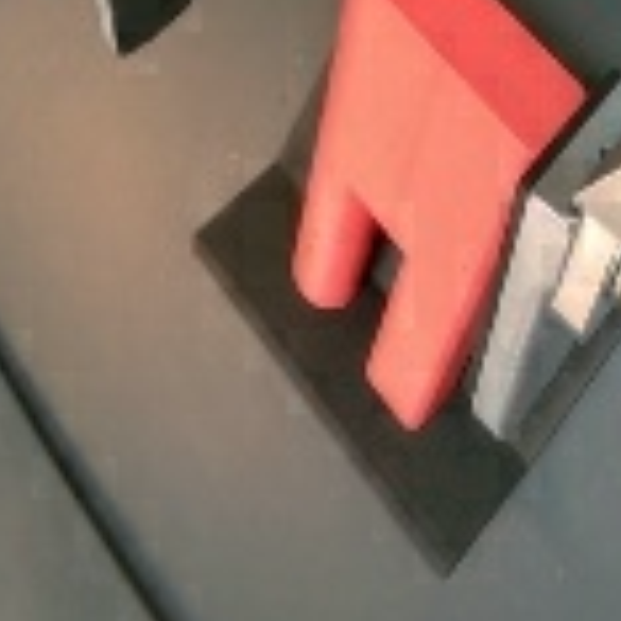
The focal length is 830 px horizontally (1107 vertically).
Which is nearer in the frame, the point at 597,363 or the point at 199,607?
the point at 597,363

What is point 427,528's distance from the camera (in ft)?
0.836

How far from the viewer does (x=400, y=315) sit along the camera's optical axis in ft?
0.799

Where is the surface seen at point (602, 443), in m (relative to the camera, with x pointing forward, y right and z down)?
(0.263, 0.091, 0.031)

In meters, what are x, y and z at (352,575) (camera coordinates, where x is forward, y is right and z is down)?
(0.308, 0.016, 0.074)

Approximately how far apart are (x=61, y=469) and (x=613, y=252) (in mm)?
309

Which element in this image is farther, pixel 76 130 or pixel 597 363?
pixel 76 130

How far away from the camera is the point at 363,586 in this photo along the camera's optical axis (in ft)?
1.003

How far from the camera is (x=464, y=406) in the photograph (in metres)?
0.272

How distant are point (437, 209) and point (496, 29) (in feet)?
0.117

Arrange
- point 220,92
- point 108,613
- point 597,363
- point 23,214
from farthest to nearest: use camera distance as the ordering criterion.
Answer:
point 23,214, point 108,613, point 220,92, point 597,363

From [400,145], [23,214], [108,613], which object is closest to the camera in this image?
[400,145]

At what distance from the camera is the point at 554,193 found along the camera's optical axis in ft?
0.346

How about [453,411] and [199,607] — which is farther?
[199,607]

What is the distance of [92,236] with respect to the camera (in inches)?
13.97

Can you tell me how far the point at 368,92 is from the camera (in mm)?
213

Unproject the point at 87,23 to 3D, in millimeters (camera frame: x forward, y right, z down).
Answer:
(347, -94, -91)

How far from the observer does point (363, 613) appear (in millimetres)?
306

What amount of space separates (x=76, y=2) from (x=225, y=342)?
128 mm

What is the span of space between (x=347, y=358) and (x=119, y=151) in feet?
0.430

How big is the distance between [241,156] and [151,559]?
0.137 metres

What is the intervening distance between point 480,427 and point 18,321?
0.728ft

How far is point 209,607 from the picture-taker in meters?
0.340
